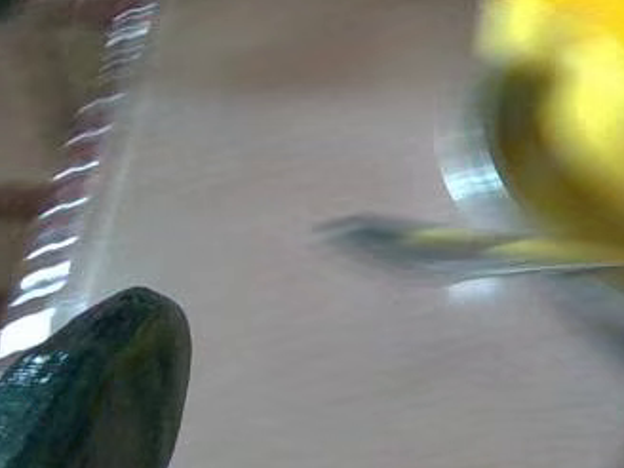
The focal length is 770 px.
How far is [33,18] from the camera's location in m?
0.378

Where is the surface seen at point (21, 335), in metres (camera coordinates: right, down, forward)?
(-0.084, 0.030, 0.227)

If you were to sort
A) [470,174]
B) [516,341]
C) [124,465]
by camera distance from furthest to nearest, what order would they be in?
[470,174] > [516,341] > [124,465]

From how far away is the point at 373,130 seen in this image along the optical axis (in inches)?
11.51

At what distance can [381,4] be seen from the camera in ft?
1.199

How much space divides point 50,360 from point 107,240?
18.4 cm

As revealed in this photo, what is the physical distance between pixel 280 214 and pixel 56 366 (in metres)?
0.187

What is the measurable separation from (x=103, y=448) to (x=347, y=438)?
132mm

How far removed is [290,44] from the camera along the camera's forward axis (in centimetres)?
34.2

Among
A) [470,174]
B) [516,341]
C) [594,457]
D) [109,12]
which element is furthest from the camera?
[109,12]

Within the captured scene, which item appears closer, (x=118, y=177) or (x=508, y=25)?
(x=508, y=25)

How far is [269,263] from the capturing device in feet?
0.795

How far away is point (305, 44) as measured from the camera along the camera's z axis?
0.342 meters

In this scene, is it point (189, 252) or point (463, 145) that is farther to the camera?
point (463, 145)

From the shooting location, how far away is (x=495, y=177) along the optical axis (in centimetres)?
23.0

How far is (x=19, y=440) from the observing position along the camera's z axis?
64mm

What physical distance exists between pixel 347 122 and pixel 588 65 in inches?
4.15

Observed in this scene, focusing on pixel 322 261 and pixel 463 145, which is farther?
pixel 463 145

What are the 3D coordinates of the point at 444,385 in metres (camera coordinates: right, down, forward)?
(0.036, 0.042, 0.207)

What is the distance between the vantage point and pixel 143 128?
299mm

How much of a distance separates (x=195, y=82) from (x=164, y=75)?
1.5cm

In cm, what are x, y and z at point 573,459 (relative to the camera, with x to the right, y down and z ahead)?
(6.7, 5.8, 18.8)

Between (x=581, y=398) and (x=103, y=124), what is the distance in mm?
202
